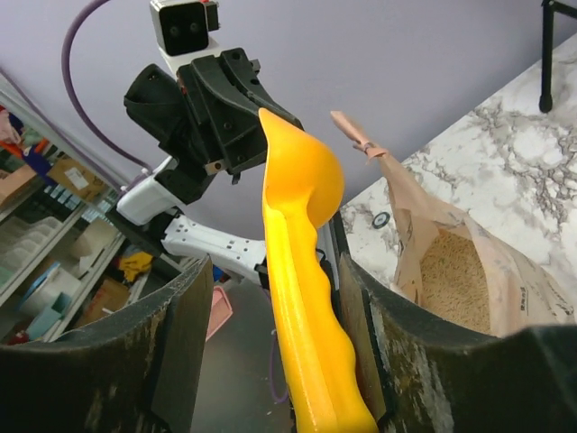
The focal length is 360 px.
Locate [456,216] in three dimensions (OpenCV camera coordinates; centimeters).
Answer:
(14.0, -0.1, 29.9)

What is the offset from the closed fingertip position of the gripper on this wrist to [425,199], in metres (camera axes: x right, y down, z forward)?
(0.108, -0.034, 0.120)

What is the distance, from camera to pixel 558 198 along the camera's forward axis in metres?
0.456

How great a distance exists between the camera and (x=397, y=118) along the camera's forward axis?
0.756 m

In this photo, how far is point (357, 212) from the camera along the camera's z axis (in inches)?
30.47

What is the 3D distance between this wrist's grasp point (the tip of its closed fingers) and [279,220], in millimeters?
19

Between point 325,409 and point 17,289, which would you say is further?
point 17,289

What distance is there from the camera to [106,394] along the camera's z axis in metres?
0.061

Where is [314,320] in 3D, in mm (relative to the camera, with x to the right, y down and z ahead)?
(8, 33, 115)

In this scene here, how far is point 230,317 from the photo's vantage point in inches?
33.98

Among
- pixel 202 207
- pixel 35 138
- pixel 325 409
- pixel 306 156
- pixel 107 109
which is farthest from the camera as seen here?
pixel 35 138

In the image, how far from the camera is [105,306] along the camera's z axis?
2.294 metres

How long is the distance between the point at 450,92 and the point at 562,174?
1.065 ft

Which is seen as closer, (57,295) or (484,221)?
(484,221)

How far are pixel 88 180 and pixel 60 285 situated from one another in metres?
0.656

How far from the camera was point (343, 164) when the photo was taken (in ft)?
2.672

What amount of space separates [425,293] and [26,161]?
8.256 feet

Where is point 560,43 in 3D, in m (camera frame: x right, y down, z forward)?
(0.509, -0.330, 0.661)

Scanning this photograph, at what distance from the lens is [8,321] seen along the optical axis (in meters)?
1.913

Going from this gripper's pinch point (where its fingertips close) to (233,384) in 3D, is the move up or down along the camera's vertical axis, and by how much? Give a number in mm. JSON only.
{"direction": "down", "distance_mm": 303}

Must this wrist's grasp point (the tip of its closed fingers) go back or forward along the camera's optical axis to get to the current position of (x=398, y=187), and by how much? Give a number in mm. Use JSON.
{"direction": "forward", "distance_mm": 117}

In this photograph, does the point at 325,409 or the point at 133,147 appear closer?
the point at 325,409

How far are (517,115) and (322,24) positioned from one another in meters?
0.387

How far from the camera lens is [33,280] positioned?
2.052 m

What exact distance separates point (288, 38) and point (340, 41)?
99 mm

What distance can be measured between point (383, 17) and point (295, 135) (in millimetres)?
600

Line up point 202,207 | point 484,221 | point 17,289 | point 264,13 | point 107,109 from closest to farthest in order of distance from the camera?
point 484,221, point 264,13, point 107,109, point 202,207, point 17,289
